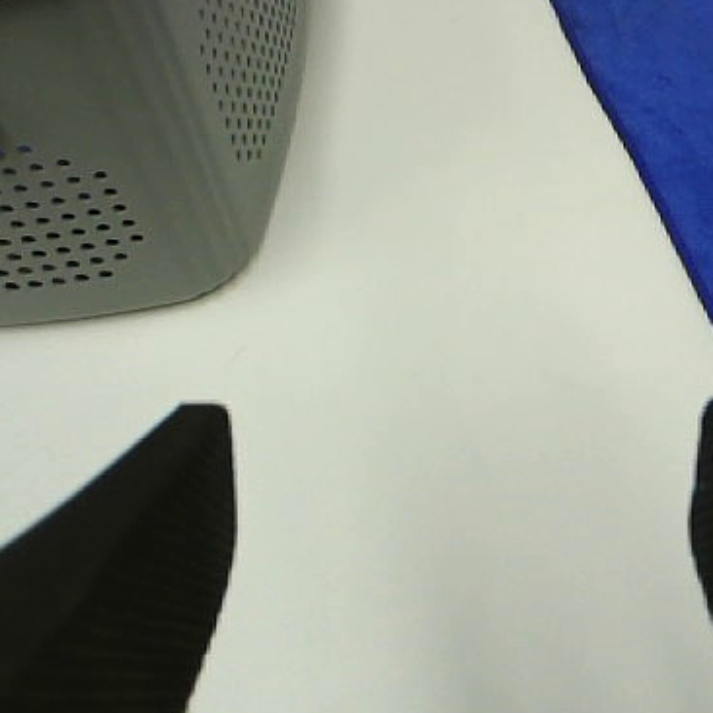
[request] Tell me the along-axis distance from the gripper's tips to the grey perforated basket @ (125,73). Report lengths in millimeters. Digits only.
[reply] 242
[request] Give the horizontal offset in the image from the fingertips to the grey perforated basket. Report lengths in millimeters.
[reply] left by 117
